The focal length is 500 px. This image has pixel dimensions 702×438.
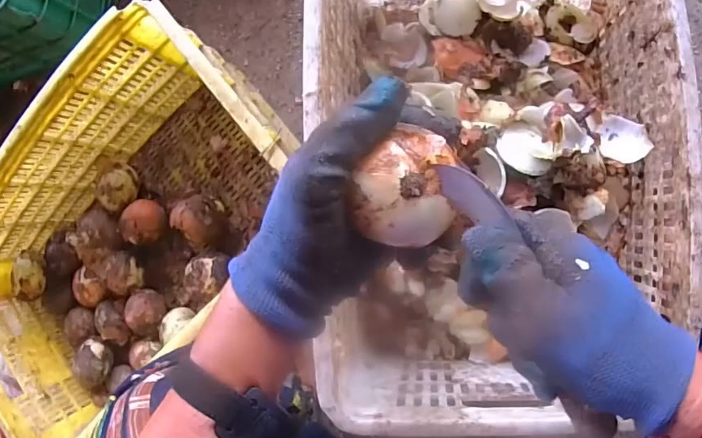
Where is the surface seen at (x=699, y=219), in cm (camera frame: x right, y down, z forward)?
(30.9, -1.7, 37.0)

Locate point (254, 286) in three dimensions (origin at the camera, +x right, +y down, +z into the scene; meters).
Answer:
(-0.050, 0.034, 0.255)

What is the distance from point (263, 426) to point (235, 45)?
651mm

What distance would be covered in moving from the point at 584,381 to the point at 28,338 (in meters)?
0.792

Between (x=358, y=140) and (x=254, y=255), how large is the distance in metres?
0.081

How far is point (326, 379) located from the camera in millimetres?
419

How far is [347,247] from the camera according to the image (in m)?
0.263

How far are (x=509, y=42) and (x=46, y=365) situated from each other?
2.659 feet

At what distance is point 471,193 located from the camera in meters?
0.241

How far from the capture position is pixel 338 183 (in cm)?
24.3

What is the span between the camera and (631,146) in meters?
0.484

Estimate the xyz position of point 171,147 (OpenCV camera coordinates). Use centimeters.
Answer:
(-28.1, -12.4, 75.2)

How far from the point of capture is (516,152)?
1.577 ft

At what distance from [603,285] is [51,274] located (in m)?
0.788

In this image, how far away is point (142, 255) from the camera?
0.734m

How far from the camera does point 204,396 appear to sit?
0.248 meters

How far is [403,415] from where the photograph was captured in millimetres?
418
